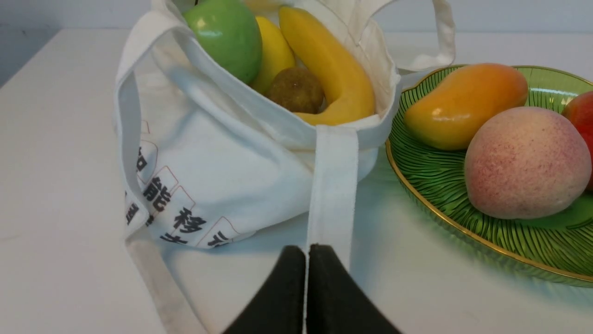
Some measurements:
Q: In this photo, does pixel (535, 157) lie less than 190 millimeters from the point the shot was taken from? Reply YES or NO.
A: NO
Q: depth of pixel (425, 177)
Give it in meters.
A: Depth: 0.329 meters.
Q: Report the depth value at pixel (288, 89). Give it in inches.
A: Roughly 13.4 inches.
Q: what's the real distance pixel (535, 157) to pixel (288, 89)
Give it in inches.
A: ~7.2 inches
